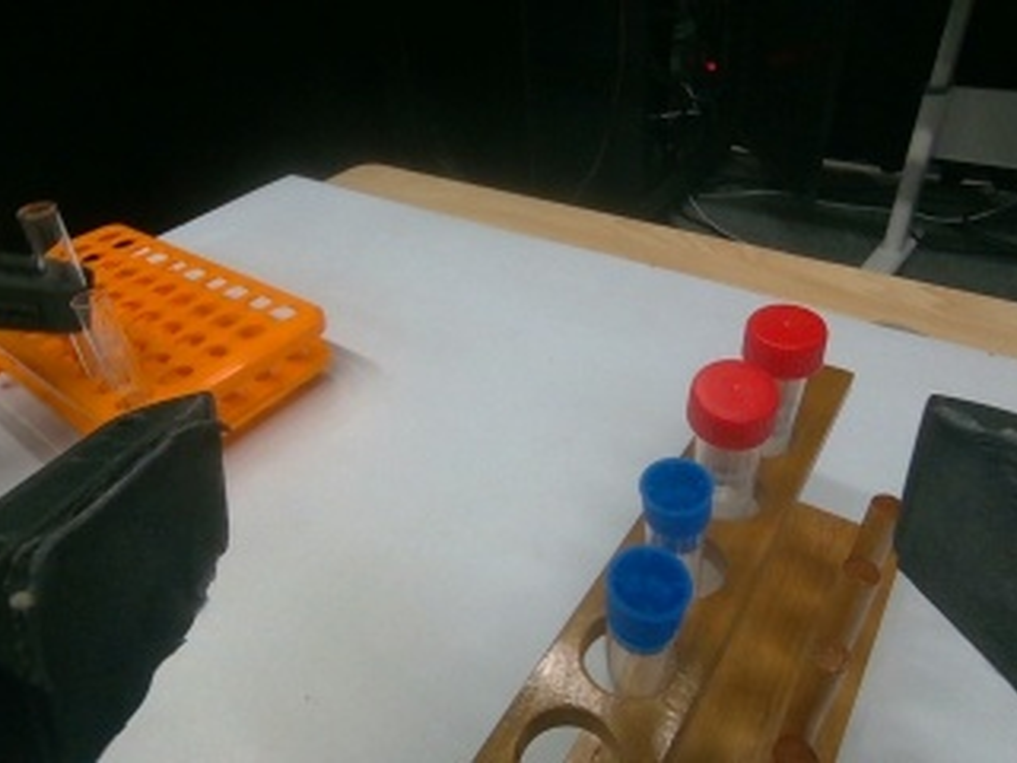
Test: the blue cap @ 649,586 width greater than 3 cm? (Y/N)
N

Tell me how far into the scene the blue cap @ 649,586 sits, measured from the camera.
About 5.3 in

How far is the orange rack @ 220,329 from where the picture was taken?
About 14.9 in

